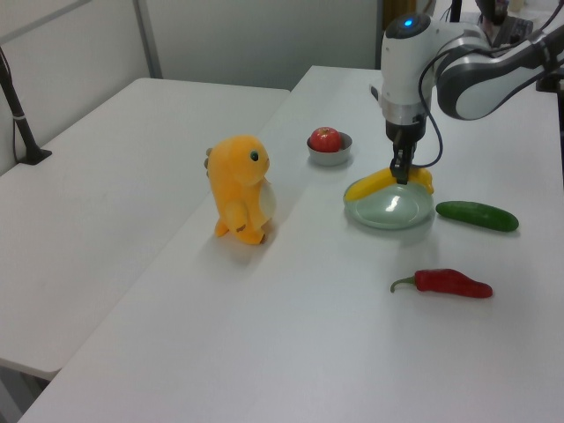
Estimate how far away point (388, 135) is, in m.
1.028
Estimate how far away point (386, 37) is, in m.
0.872
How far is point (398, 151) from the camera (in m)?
1.034
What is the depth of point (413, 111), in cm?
94.5
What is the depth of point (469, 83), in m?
0.809
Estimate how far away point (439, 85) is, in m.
0.854
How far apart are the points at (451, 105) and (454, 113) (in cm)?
1.7
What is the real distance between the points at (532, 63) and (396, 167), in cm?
31.3
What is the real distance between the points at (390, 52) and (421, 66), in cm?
5.6
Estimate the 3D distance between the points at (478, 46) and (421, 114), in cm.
15.2
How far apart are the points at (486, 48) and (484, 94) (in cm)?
9.6
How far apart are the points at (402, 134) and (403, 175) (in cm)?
9.8
